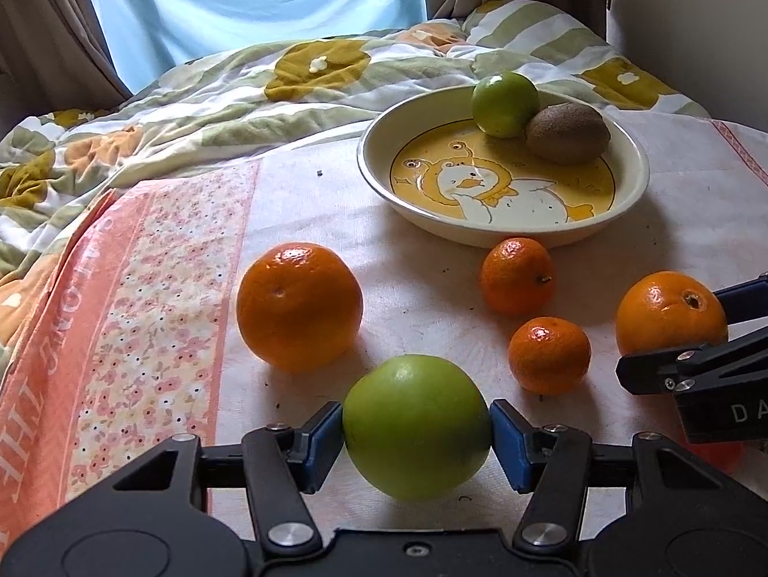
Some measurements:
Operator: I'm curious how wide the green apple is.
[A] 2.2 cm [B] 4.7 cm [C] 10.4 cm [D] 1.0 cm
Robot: B
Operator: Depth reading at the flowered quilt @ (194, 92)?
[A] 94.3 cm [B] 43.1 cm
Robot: A
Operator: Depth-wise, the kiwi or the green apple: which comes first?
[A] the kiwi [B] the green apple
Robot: B
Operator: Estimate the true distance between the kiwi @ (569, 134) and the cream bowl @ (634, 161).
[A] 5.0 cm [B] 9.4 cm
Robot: A
